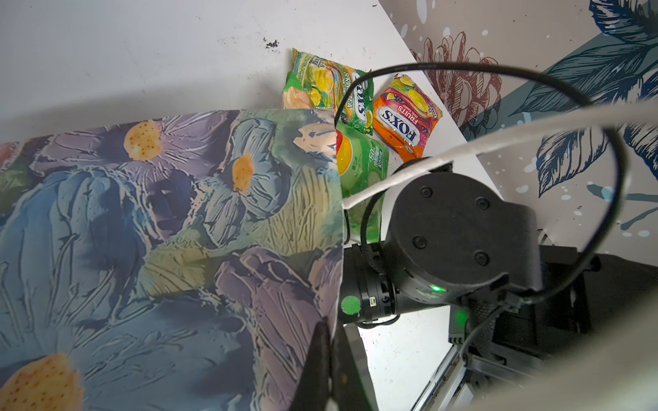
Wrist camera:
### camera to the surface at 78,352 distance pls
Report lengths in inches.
It's about 4.8 inches away.

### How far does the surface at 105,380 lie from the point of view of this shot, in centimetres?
11.5 centimetres, roughly.

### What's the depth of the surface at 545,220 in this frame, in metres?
0.545 metres.

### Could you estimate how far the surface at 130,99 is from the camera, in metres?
Depth: 0.292 metres.

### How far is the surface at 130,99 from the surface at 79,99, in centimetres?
~4.8 centimetres

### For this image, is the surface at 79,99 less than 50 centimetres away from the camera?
Yep

